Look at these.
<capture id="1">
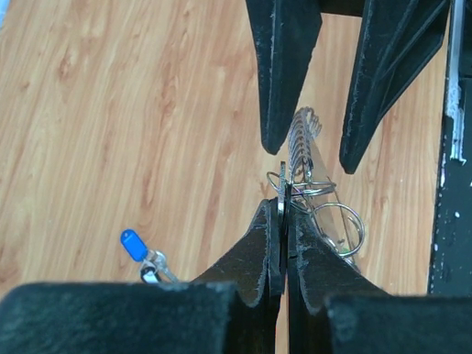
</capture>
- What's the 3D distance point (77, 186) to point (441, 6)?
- around 54.0 cm
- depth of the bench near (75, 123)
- around 61.2 cm
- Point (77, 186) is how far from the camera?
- around 58.6 cm
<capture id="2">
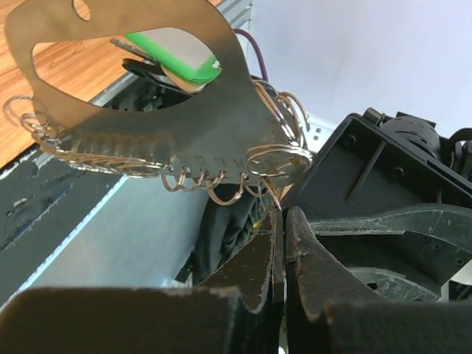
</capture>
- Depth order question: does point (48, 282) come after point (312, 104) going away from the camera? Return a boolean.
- false
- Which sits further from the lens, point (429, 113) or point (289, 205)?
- point (429, 113)
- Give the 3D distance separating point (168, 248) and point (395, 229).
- around 61.5 cm
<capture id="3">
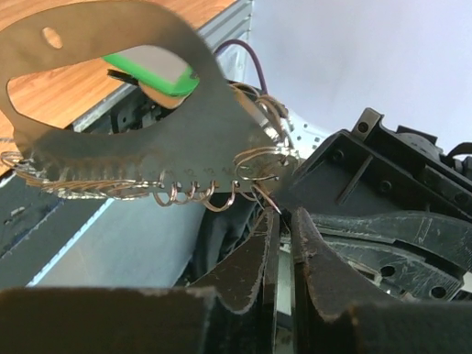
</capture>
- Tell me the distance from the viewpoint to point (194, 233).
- around 87.5 cm
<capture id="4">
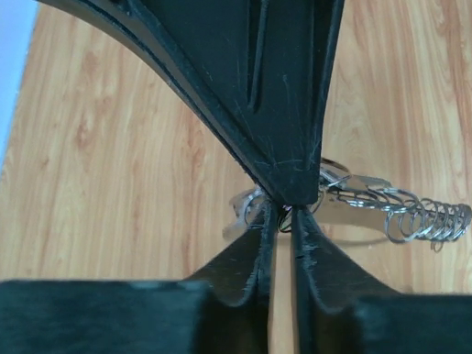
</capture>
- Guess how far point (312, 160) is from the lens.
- around 12.6 cm
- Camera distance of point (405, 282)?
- around 34.7 cm
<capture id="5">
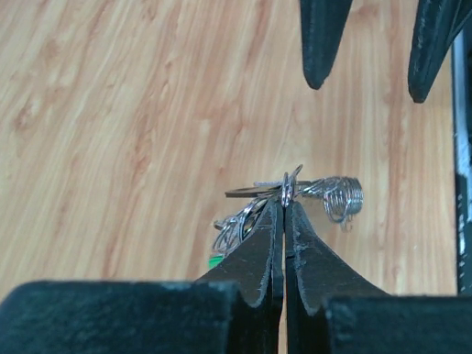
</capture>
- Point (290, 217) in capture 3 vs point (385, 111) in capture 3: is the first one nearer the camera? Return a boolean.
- true
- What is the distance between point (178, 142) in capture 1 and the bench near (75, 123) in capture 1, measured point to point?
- around 17.2 cm
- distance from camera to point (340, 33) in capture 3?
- around 67.9 cm
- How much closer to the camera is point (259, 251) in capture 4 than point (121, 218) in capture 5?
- 38.0 cm
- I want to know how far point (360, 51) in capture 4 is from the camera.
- around 42.2 cm
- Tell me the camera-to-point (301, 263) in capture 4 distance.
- around 8.8 cm
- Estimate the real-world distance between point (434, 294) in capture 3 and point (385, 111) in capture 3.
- around 59.6 cm
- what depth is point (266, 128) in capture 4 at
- around 12.1 cm
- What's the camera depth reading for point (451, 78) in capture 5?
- around 44.8 cm
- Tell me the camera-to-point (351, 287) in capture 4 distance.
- around 7.4 cm
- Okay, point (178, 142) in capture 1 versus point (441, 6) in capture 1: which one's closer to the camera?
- point (441, 6) in capture 1
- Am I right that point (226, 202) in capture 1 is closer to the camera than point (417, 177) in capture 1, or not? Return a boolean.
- false
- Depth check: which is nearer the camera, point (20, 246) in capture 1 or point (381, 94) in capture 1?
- point (381, 94) in capture 1
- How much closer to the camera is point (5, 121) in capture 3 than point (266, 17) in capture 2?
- 41.2 cm
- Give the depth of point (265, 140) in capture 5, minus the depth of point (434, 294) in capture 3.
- 27.2 cm
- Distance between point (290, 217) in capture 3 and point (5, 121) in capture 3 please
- around 26.6 cm
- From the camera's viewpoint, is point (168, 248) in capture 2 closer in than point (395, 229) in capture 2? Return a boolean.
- false
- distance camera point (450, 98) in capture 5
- around 43.8 cm
